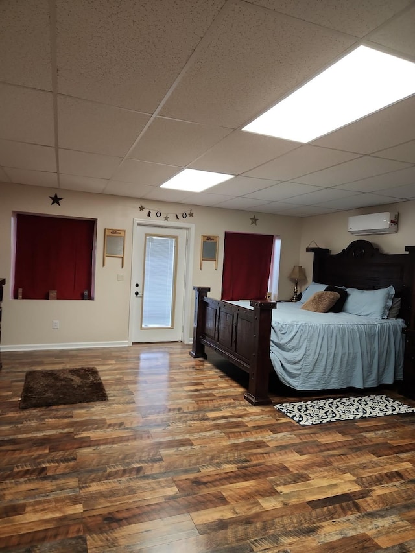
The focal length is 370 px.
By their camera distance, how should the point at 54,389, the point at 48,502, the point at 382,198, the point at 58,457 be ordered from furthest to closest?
the point at 382,198 > the point at 54,389 > the point at 58,457 > the point at 48,502

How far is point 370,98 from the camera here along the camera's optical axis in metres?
2.02

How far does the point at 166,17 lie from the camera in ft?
4.71

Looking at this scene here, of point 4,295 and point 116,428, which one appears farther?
point 4,295

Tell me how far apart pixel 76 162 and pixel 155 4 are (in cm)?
261

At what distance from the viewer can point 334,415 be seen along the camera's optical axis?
356 centimetres

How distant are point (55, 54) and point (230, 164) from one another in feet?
6.51

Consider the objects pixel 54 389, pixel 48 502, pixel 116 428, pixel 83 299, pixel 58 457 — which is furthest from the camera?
pixel 83 299

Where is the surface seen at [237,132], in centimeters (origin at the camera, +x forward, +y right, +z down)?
(265, 22, -103)

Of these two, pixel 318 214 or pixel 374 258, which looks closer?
pixel 374 258

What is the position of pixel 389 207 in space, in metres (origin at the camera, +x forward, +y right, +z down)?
(5.08, 2.51, -0.96)

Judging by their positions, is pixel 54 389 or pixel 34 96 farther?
pixel 54 389

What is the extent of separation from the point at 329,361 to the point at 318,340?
0.29m

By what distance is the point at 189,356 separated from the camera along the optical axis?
546 centimetres

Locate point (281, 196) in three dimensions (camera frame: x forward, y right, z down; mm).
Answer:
(4980, 994, -1078)

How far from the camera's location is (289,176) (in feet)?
12.6

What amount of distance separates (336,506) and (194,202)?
4609 mm

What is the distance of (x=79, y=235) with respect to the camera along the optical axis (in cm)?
570

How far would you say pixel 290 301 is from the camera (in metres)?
6.77

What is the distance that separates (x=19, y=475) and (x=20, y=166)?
122 inches

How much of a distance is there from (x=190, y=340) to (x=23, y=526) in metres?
4.47

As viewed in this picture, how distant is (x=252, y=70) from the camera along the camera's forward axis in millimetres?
1797

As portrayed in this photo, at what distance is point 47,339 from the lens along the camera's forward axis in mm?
5410
